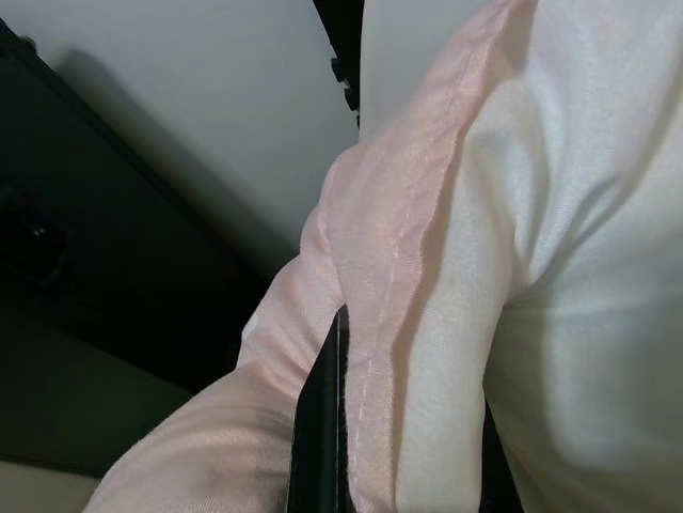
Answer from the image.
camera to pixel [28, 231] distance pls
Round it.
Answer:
53 cm
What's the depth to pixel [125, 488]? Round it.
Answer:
9 cm
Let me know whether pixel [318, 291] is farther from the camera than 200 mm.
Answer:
no
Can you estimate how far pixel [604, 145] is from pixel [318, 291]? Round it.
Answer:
8 cm
